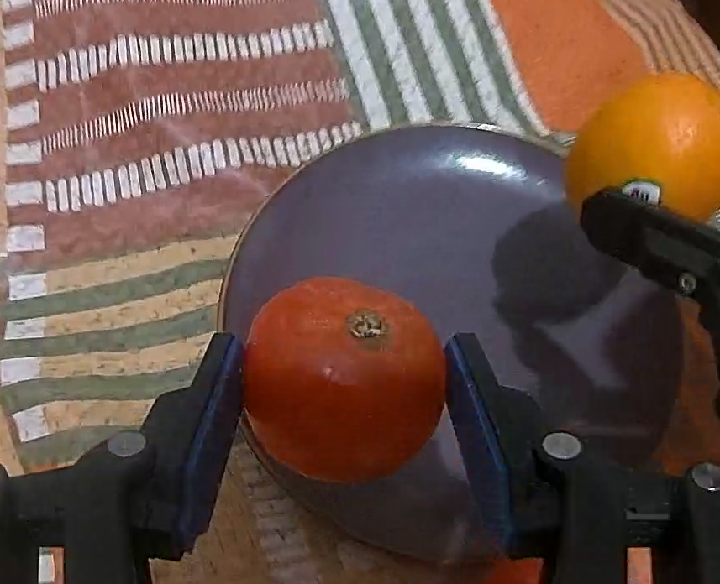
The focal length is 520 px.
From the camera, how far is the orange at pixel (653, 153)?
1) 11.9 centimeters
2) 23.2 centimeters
1) 11.9 centimeters
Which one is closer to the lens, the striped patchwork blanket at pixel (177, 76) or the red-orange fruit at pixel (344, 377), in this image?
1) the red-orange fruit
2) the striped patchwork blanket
1) the red-orange fruit
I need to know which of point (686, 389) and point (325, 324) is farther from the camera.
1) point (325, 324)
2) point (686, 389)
2) point (686, 389)
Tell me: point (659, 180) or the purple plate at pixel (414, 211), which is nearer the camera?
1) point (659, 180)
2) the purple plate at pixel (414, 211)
1) point (659, 180)
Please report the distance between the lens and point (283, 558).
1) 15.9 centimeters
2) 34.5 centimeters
1) 15.9 centimeters
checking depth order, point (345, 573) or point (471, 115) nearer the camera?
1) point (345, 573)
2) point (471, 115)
1) point (345, 573)
